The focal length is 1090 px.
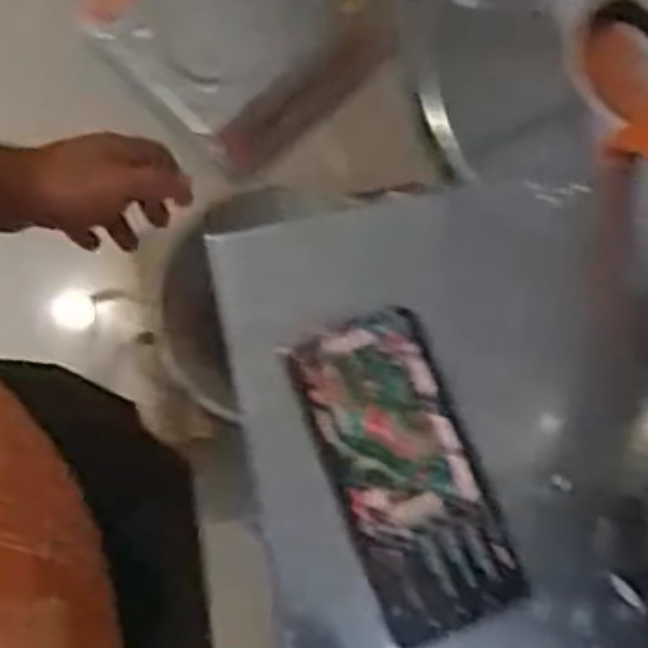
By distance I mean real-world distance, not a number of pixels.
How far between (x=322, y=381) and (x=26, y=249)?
0.77 m

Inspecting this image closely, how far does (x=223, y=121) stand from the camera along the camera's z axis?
1.46m

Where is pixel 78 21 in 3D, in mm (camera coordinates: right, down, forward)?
(-341, -422, 1496)

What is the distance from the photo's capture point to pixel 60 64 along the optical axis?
152.0 cm

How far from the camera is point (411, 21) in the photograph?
1.48 meters

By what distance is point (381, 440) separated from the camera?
0.56 metres

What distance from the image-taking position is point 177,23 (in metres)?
1.50

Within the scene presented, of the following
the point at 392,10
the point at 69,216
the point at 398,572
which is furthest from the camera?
the point at 392,10

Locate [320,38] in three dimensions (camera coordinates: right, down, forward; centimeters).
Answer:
(-0.5, -40.0, 149.5)

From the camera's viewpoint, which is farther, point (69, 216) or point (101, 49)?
point (101, 49)

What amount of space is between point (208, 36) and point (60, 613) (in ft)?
4.04

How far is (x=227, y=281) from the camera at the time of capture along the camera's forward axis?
120.9cm

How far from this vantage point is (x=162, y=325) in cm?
123.9

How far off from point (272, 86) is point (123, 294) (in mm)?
394

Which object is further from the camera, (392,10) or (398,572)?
(392,10)

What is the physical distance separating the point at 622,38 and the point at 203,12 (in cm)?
74.6

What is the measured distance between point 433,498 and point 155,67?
1.07 metres

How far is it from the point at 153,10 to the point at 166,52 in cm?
7.0

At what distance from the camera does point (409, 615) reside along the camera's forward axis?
53.2cm

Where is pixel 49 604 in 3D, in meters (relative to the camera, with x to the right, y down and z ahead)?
(-0.093, 0.095, 0.378)

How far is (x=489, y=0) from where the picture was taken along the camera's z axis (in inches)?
55.99

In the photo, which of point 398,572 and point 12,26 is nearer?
point 398,572

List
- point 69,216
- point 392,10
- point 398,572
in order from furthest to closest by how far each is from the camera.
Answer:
1. point 392,10
2. point 69,216
3. point 398,572
